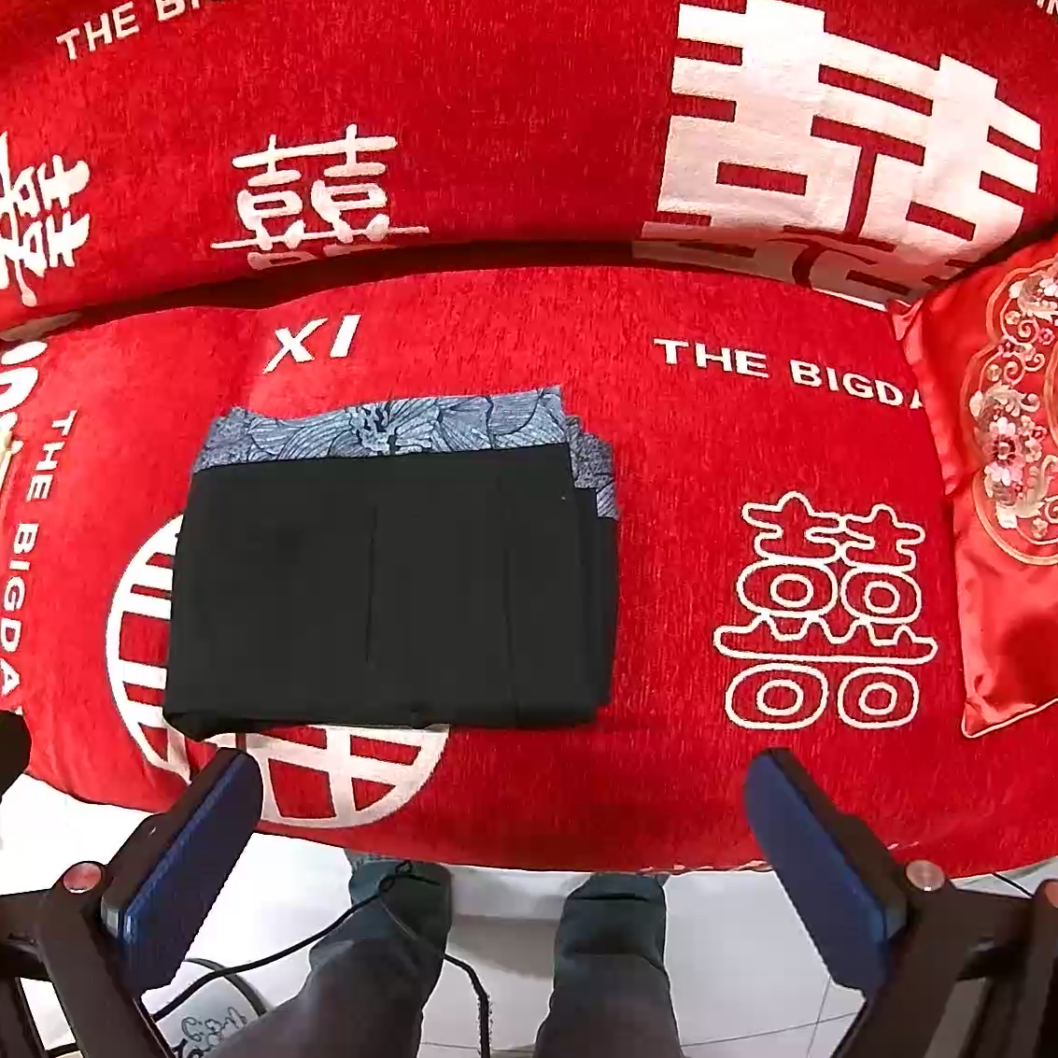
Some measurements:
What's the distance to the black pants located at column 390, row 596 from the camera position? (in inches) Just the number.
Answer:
12.7
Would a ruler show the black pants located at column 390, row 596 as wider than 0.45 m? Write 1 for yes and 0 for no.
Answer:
0
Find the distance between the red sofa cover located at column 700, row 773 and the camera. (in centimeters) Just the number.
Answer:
36.3
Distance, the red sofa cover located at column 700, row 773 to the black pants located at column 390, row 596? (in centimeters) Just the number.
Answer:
23.6
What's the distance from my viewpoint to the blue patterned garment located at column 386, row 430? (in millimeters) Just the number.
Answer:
346
